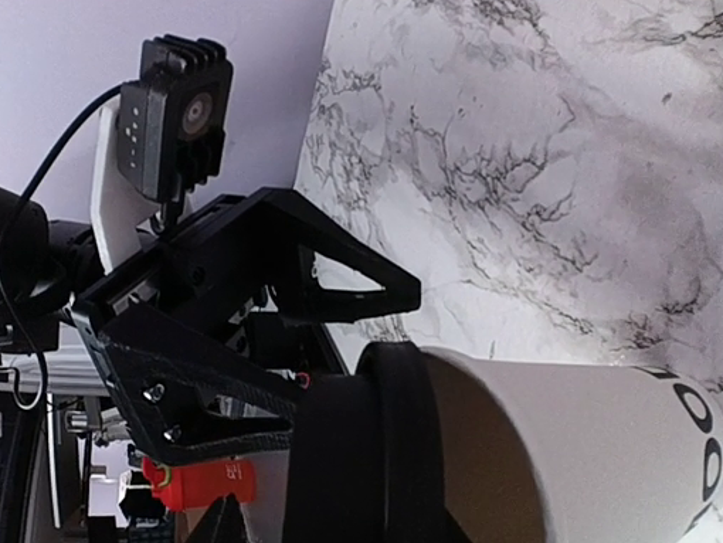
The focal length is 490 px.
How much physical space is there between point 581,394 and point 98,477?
4.047 metres

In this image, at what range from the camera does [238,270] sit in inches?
8.23

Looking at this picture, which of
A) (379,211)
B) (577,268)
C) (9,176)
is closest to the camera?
(577,268)

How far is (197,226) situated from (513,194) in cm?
15.6

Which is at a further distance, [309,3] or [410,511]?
[309,3]

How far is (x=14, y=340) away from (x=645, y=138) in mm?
329

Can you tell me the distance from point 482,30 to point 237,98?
393 mm

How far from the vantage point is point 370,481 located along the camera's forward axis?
0.077 metres

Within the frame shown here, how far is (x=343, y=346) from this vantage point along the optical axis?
0.435 m

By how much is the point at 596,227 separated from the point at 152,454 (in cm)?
20.3

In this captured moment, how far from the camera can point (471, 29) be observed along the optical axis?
10.84 inches

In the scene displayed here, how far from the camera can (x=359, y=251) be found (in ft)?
0.660

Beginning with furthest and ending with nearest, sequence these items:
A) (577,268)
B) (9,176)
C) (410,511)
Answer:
1. (9,176)
2. (577,268)
3. (410,511)

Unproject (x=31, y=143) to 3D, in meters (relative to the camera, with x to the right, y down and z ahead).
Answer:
(-0.412, -0.162, 0.503)

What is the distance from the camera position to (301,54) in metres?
0.572

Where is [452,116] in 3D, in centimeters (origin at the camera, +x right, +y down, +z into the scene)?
(5.8, -9.7, 29.4)

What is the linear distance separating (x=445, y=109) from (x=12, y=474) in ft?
18.342

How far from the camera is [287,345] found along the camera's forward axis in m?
0.489

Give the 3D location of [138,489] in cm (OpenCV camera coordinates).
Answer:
(-167.6, 168.2, 321.0)

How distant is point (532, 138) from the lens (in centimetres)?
23.0

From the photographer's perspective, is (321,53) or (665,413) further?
(321,53)

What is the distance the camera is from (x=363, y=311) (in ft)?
0.706

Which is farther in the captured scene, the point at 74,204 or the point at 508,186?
the point at 74,204
